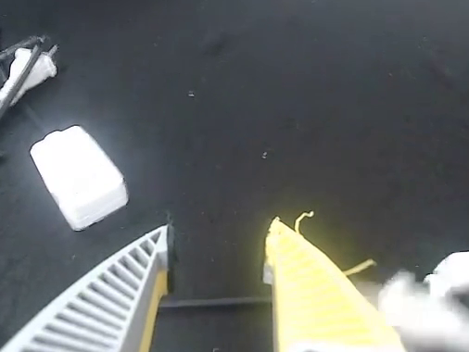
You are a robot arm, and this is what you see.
Is the white outlet socket block at 79,177's width under 7cm?
(A) No
(B) Yes
Answer: B
How far is the white outlet socket block at 79,177 from me, looking through this camera?
(A) 20cm
(B) 8cm
(C) 12cm
(D) 5cm
Answer: A
